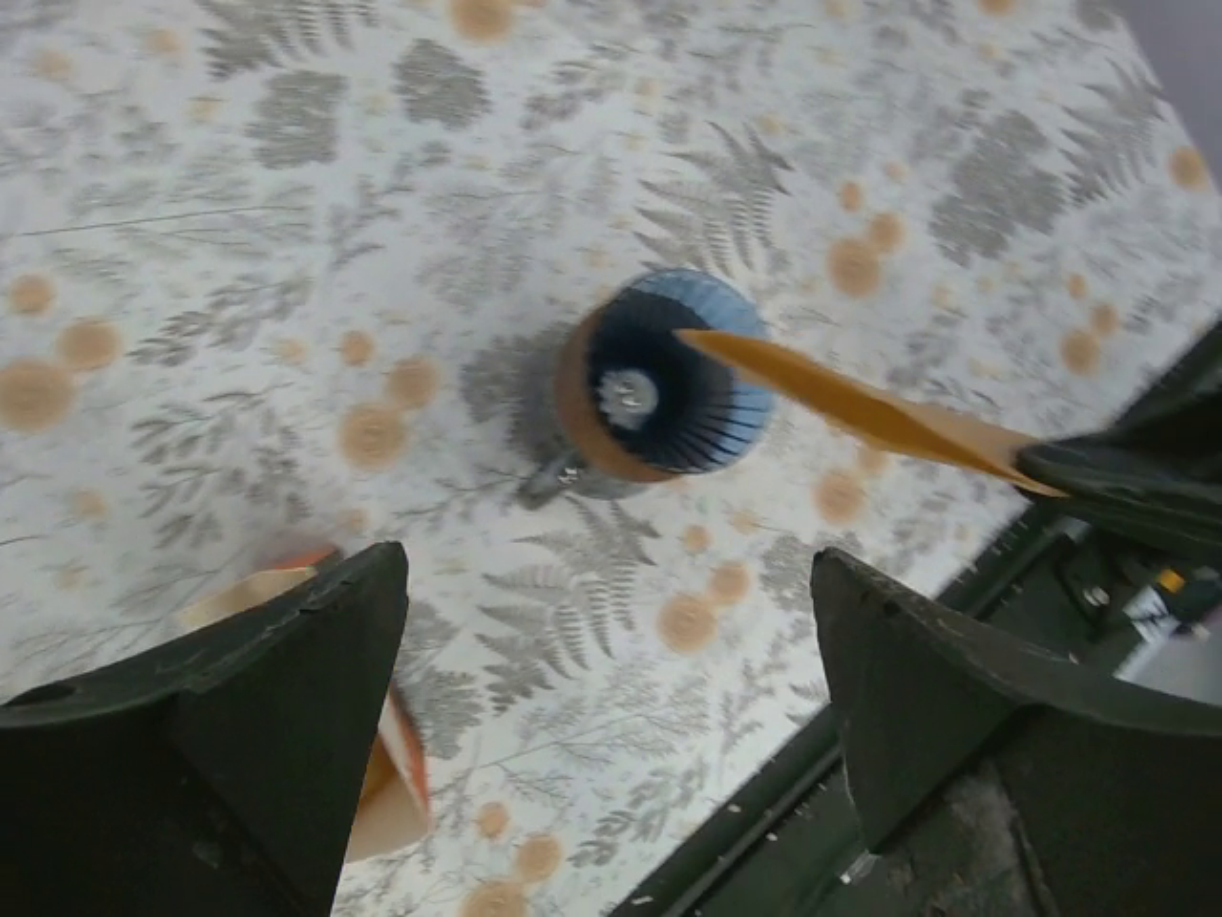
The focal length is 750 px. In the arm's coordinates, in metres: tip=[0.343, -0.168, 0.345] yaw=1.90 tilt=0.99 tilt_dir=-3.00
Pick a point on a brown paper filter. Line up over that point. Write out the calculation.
Brown paper filter: at (923, 430)
Going straight down, the gripper lands at: (460, 546)
Gap right in the image ≈ 0.082 m
Gap up in the image ≈ 0.031 m
Image right, in the arm's axes = (cos(yaw), sin(yaw)) = (cos(1.90), sin(1.90)) = (-0.323, 0.946)
Image up, in the arm's axes = (-sin(yaw), cos(yaw)) = (-0.946, -0.323)
Move = gap right * image right + gap up * image up = 0.082 * (-0.323, 0.946) + 0.031 * (-0.946, -0.323) = (-0.056, 0.068) m
Target = tip + move = (0.343, -0.168) + (-0.056, 0.068) = (0.287, -0.100) m
Distance to move = sqrt((-0.056)^2 + 0.068^2) = 0.088 m
Lined up already (within 0.02 m)? 0.088 >= 0.02, so no
